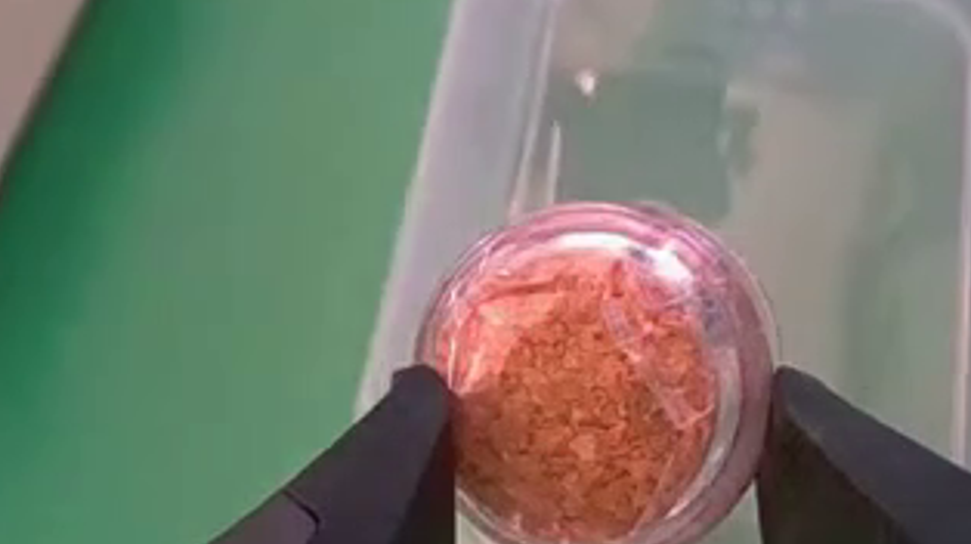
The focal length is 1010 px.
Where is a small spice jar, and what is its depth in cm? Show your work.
Position in the image: (598, 329)
Edges: (453, 386), (765, 386)
Span in pixels = 765 - 453 = 312 px
Physical span ≈ 3.2 cm
Depth = focal length · physical span / span in pixels = 1010 · 3.2 / 312 = 10.4 cm
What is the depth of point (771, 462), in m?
0.096
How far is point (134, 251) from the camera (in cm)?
28.0
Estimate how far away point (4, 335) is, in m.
0.274
